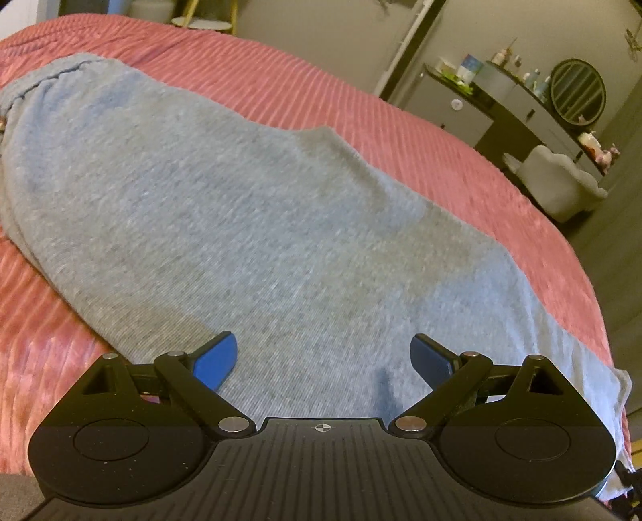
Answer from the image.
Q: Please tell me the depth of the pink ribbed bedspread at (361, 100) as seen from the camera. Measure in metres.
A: 0.449
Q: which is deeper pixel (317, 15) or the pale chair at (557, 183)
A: pixel (317, 15)
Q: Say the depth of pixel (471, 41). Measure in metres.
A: 1.192
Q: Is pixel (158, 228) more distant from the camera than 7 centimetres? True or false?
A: True.
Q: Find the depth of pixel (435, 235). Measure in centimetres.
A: 23.3
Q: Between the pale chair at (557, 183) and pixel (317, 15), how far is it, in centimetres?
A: 163.5
